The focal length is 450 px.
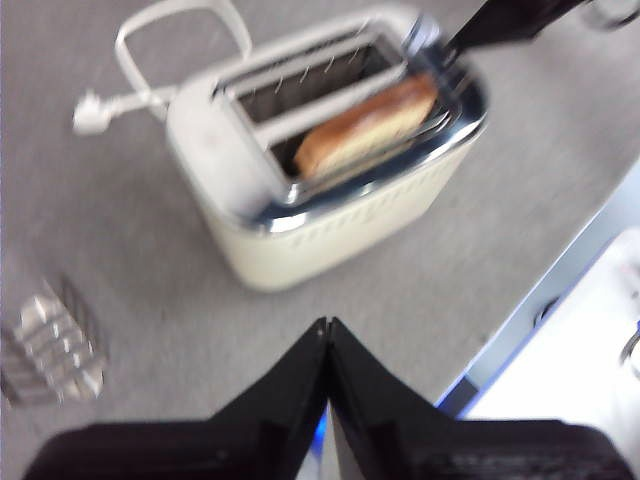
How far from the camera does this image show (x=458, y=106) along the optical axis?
1.204ft

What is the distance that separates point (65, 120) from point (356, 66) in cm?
35.5

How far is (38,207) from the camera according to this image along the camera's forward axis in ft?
1.615

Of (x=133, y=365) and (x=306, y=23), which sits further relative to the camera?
(x=306, y=23)

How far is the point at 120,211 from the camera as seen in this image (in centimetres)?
50.0

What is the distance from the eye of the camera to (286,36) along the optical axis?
613mm

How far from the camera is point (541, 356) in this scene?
484 millimetres

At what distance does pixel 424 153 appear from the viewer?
0.343m

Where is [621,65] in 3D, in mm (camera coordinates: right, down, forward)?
(422, -252, 653)

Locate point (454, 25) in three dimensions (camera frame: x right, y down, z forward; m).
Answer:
(0.182, -0.310, 0.656)

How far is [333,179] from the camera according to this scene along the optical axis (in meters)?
0.326

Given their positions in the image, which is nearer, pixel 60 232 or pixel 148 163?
pixel 60 232

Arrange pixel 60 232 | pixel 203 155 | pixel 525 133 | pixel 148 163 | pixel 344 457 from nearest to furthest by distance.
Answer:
pixel 344 457 → pixel 203 155 → pixel 60 232 → pixel 148 163 → pixel 525 133

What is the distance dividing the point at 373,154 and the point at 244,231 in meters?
0.111

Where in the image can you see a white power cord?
[131, 66]

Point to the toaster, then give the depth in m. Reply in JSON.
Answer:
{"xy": [330, 210], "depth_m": 0.322}

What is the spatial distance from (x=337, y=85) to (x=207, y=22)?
0.302 metres

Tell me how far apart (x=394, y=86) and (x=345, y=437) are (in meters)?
0.325

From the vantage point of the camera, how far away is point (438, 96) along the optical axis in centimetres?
37.1
